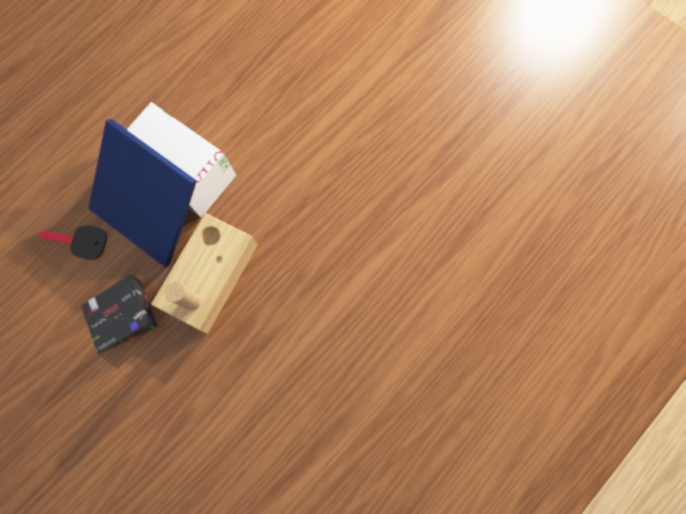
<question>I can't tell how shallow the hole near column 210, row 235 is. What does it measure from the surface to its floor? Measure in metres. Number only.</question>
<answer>0.009</answer>
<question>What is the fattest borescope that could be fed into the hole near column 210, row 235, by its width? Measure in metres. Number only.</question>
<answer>0.016</answer>
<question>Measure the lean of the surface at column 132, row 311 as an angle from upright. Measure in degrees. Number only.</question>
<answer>67</answer>
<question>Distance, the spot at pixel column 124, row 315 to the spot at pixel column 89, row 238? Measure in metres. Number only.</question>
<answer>0.078</answer>
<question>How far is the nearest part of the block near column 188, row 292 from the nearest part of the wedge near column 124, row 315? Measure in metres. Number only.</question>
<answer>0.008</answer>
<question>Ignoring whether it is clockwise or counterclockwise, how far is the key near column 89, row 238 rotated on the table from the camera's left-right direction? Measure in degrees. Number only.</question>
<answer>11</answer>
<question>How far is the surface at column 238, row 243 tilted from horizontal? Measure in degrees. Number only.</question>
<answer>0</answer>
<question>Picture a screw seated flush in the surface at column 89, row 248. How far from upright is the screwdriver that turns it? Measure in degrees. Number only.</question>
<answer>1</answer>
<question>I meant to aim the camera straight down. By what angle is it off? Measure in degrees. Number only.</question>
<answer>14</answer>
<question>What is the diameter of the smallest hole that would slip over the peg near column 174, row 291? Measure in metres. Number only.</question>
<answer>0.014</answer>
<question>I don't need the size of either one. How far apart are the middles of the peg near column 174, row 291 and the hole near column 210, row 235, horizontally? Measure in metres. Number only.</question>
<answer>0.053</answer>
